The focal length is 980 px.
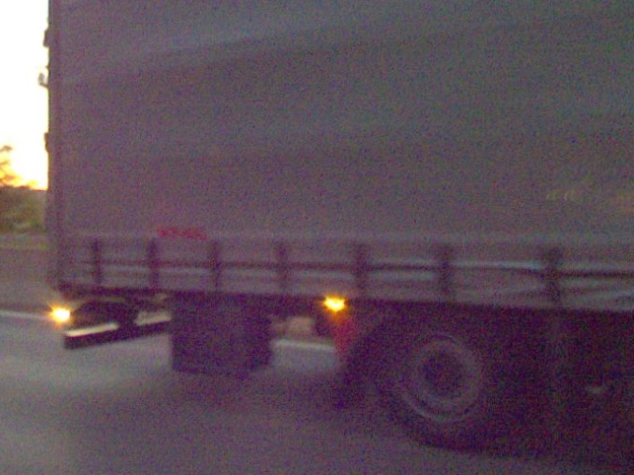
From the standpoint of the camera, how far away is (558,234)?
567 cm

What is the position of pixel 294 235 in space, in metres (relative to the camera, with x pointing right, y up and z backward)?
(-0.16, 0.02, -6.45)

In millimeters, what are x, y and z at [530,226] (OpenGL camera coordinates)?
(1133, 67, -5746)

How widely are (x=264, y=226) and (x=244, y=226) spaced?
153 millimetres

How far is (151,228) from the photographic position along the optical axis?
23.0 ft

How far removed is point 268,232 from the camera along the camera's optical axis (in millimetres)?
6535

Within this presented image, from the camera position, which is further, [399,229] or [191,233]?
[191,233]

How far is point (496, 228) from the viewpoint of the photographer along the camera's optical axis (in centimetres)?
584

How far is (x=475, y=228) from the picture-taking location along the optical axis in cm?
589

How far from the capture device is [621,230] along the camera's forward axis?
5516mm

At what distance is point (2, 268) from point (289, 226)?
2819 millimetres

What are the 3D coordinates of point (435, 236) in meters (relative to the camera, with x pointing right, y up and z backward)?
(0.66, 0.01, -5.99)

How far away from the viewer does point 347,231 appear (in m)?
6.27

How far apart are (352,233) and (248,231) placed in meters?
0.76

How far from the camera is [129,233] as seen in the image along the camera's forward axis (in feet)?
23.3

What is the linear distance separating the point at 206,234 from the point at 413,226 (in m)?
1.49

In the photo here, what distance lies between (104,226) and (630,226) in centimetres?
362

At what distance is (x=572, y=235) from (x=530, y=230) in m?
0.22

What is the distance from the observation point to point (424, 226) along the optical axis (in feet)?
19.8
